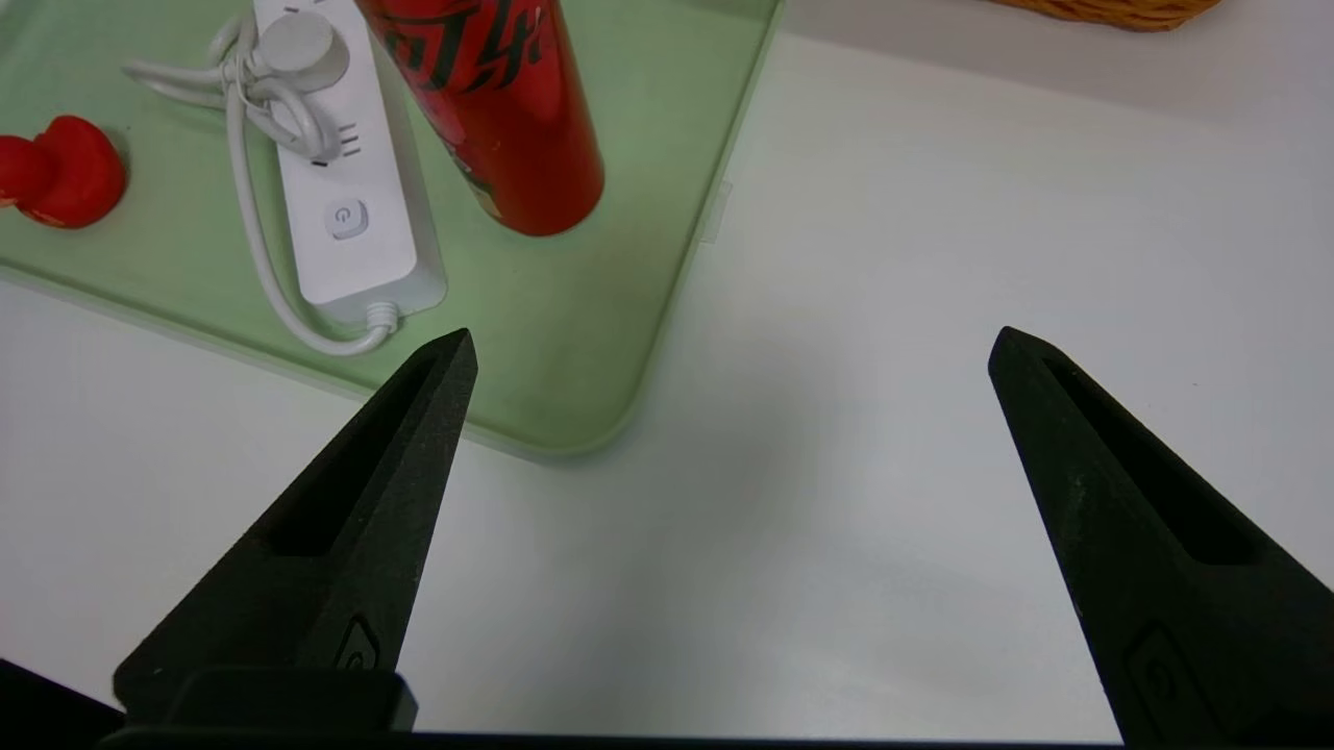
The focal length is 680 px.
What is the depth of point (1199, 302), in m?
0.27
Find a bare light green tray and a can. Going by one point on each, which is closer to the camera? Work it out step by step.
Bare light green tray: at (558, 298), depth ≈ 28.6 cm
Can: at (479, 50), depth ≈ 18.8 cm
Comparison: 18.8 < 28.6
Answer: can
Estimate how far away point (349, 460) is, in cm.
8.7
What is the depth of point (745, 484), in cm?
26.2
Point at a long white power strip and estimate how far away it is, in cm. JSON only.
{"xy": [298, 74], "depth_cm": 27.5}
